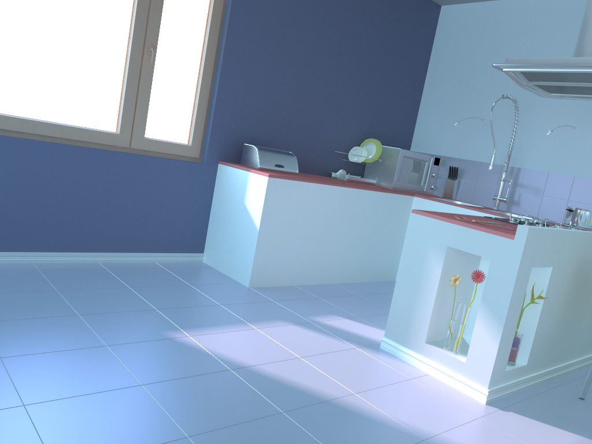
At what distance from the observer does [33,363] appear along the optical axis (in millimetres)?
1877

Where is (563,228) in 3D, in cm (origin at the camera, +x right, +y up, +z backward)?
(151, -3, -289)

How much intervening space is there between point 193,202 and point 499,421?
2372 millimetres

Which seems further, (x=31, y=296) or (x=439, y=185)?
(x=439, y=185)

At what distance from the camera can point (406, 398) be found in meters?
2.17

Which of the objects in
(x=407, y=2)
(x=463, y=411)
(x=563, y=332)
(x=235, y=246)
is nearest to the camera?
(x=463, y=411)

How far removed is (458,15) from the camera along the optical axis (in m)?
4.70

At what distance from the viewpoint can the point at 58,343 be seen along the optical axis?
2.07 metres

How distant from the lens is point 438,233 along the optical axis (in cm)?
249

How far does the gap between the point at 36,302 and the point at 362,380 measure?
1574 millimetres

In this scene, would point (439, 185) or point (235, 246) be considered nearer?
point (235, 246)

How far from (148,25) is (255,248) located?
5.06 ft

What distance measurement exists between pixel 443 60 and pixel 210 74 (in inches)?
94.3

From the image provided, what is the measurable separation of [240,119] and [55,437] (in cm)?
263

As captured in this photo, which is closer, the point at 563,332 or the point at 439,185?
the point at 563,332

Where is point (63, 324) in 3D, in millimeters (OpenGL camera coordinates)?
(-1024, -450, -2262)

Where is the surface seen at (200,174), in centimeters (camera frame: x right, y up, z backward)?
(-67, 33, -361)

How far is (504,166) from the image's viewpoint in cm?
415

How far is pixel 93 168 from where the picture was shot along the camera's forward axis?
3124 millimetres

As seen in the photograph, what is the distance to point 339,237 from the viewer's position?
3784 millimetres

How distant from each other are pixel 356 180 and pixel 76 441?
318 centimetres

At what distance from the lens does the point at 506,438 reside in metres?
1.98

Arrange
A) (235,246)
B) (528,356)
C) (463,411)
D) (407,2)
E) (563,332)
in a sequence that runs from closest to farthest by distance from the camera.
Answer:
(463,411)
(528,356)
(563,332)
(235,246)
(407,2)
